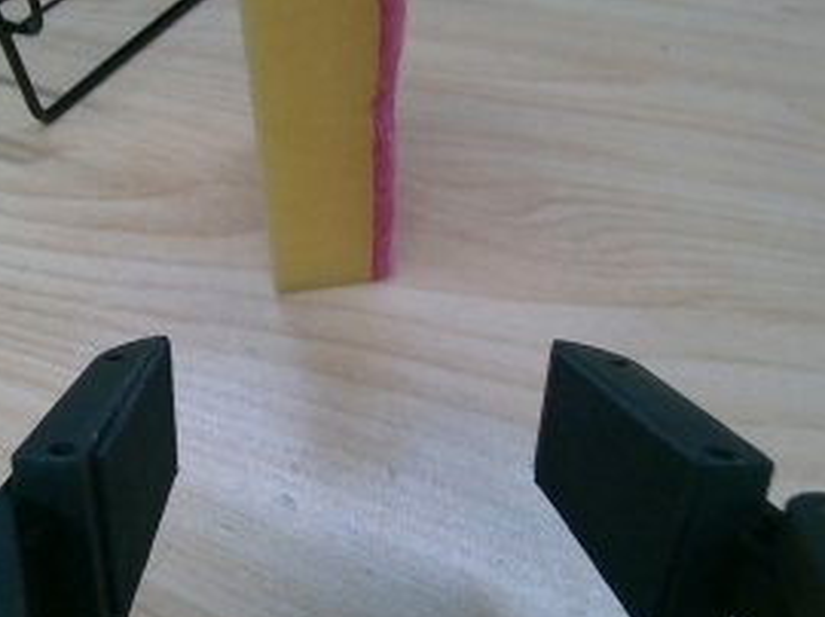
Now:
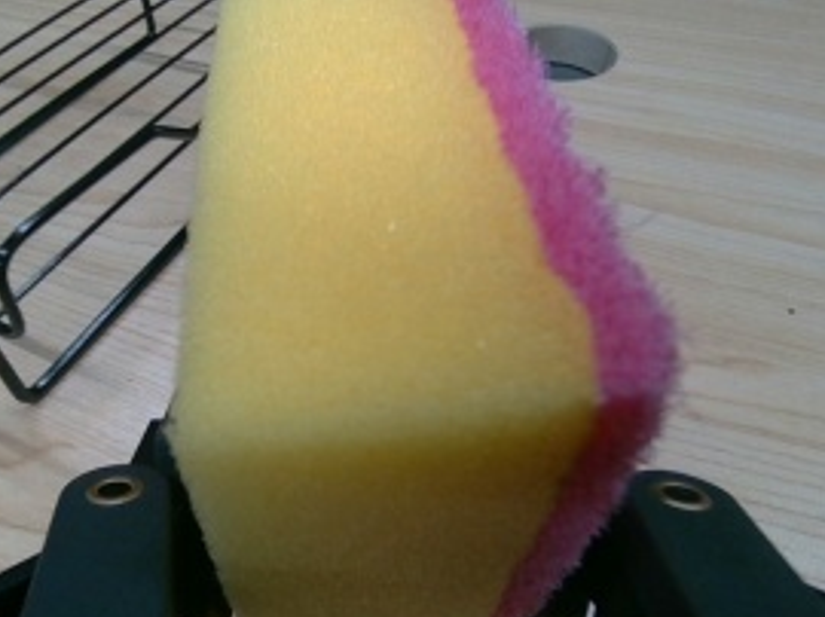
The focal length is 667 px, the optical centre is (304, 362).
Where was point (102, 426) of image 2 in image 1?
[103, 135]
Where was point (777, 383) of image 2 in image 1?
[645, 90]
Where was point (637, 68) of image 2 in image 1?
out of view
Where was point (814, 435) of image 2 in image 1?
[668, 118]
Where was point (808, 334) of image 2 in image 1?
[675, 61]
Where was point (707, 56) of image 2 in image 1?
out of view
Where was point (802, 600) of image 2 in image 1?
on the gripper
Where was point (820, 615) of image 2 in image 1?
on the gripper
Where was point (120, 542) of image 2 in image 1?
on the gripper
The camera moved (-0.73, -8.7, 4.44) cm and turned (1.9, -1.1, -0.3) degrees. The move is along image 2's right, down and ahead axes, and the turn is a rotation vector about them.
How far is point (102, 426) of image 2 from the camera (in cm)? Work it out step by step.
Same point in image 1: (103, 135)
Lens distortion: small
Without the rotation = (103, 135) rotated by (-1.9, 1.1, 0.3) degrees = (120, 160)
Parallax in y = 160 − 426 = -266 px
Pixels from centre = 160 − 362 = -202 px
Depth = (focal length × move down − pixels from centre × move ahead) ÷ parallax = (667 × (-8.7) − (-202) × 4.44) ÷ (-266) = (-5802.9 − (-896.88)) ÷ (-266) = -4906.02 ÷ (-266) = 18.4 cm
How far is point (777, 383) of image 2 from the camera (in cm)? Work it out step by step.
Same point in image 1: (645, 90)
Lens distortion: small
Without the rotation = (645, 90) rotated by (-1.9, 1.1, 0.3) degrees = (658, 115)
Parallax in y = 115 − 383 = -268 px
Pixels from centre = 115 − 362 = -247 px
Depth = (focal length × move down − pixels from centre × move ahead) ÷ parallax = (667 × (-8.7) − (-247) × 4.44) ÷ (-268) = (-5802.9 − (-1096.68)) ÷ (-268) = -4706.22 ÷ (-268) = 17.6 cm
